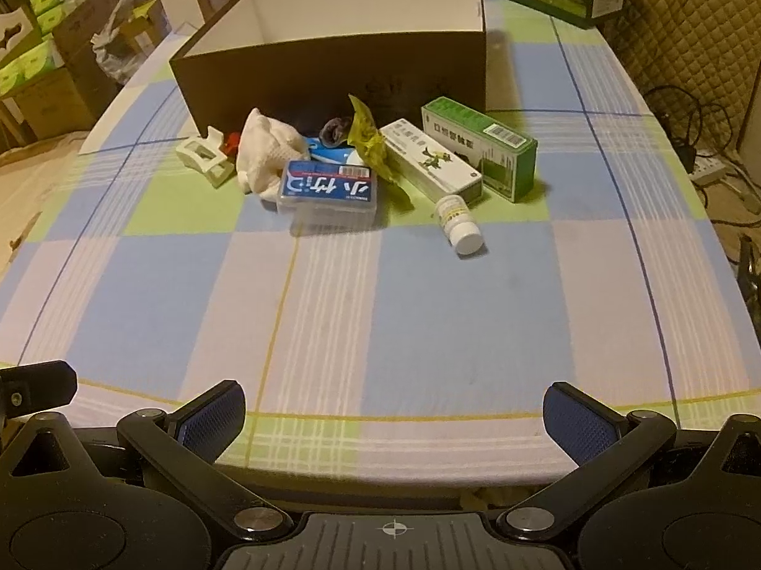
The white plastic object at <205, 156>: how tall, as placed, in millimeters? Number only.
28

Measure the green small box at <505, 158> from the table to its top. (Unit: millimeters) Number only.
54

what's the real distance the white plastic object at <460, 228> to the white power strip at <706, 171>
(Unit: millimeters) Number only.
769

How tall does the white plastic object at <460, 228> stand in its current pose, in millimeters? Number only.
25

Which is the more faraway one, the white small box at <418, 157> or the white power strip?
white power strip

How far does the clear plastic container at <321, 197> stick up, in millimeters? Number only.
45

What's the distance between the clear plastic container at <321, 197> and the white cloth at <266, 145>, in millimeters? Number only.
85

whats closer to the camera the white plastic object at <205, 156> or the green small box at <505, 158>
green small box

